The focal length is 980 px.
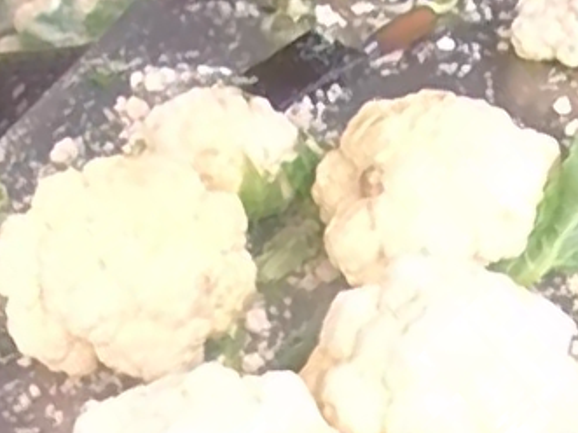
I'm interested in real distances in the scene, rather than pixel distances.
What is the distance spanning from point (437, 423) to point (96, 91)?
577 millimetres

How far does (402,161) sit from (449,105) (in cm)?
5.5

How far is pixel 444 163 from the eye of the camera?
2.235ft

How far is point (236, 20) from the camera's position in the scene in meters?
1.093

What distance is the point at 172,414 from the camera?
1.652ft

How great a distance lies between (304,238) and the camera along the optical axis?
0.799m

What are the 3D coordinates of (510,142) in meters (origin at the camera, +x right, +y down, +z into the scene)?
(0.159, -0.053, 0.701)

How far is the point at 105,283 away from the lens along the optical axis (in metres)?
0.666

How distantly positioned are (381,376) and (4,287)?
0.921ft

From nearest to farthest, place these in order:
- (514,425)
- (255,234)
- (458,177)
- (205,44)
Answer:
(514,425) < (458,177) < (255,234) < (205,44)

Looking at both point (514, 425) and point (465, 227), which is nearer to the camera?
point (514, 425)

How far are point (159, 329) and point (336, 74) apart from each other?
0.420 metres

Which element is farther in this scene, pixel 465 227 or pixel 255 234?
pixel 255 234

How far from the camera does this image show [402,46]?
103.4 cm

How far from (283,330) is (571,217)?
226mm

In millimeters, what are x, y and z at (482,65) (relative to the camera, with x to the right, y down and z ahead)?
(200, -156, 1007)

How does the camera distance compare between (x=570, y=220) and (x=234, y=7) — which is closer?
(x=570, y=220)

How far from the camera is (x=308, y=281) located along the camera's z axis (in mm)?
775

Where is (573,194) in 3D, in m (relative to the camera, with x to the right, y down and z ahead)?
(0.203, -0.016, 0.699)

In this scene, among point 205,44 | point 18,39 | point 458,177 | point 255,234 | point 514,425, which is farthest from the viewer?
point 18,39

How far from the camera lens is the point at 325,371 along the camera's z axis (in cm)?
60.2

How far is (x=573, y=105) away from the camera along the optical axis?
931mm

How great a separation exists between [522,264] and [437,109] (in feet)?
0.416
